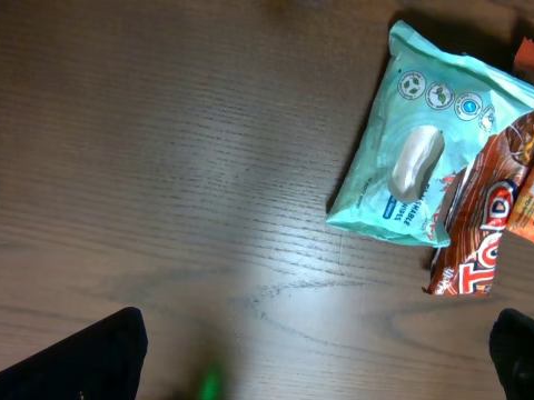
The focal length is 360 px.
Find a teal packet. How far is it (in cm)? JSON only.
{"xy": [450, 100], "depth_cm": 17.9}
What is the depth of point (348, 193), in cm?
22.2
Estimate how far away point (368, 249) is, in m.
0.27
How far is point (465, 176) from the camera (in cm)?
21.8
